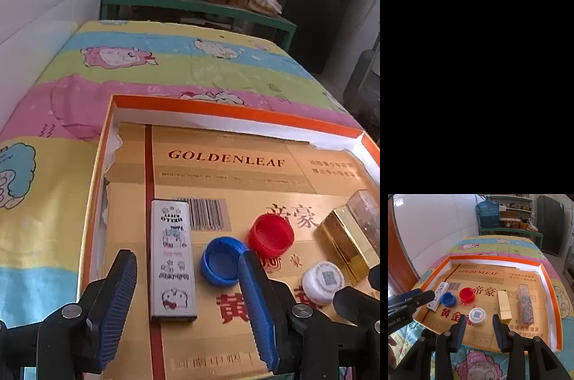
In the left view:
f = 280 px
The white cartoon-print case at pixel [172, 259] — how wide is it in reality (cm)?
around 2.4 cm

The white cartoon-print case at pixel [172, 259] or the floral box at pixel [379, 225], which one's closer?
the white cartoon-print case

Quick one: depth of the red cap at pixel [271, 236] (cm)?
around 18.9 cm

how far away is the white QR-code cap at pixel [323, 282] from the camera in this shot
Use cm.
around 16.0 cm

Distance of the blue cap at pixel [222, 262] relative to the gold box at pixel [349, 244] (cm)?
around 10.3 cm

